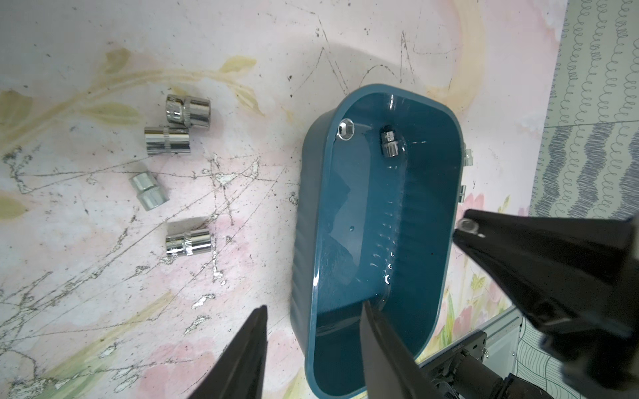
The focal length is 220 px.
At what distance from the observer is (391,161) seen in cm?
26.7

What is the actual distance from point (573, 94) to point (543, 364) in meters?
0.597

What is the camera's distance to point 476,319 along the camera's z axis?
17.82 inches

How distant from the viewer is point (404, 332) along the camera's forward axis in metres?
0.260

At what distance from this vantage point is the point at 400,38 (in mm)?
251

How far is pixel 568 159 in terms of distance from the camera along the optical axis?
1.650ft

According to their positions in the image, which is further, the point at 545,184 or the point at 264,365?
the point at 545,184

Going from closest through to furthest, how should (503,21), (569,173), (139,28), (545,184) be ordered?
1. (139,28)
2. (503,21)
3. (569,173)
4. (545,184)

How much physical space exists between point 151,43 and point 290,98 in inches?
4.00

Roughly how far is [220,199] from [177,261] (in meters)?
0.055

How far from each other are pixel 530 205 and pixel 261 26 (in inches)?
28.16

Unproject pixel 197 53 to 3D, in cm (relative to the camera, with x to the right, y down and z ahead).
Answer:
(-8.4, -9.5, 16.1)

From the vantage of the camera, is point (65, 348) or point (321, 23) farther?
point (321, 23)

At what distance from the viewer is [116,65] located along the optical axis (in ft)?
0.464

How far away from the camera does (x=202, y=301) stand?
18.9 centimetres

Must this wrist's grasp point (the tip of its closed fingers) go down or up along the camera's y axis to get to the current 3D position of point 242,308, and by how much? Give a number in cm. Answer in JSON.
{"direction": "down", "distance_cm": 4.8}

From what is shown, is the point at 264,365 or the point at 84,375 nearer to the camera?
the point at 264,365

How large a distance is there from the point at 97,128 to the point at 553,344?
12.66 inches

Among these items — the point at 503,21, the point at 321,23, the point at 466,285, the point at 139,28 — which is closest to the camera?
the point at 139,28

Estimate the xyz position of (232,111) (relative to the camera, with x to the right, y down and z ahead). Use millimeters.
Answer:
(-65, -61, 178)

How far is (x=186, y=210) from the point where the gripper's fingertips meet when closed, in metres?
0.131

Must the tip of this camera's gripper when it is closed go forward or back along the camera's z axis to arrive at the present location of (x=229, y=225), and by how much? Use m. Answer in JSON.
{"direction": "forward", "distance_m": 0.095}

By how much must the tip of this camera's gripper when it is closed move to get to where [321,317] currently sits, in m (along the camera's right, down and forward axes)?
(0.007, 0.078, 0.154)

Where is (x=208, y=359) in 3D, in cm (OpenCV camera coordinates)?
(-9.4, 13.7, 19.8)

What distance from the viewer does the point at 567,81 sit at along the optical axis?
1.641 feet

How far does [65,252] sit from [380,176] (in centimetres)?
27.0

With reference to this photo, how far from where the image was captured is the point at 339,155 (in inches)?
9.04
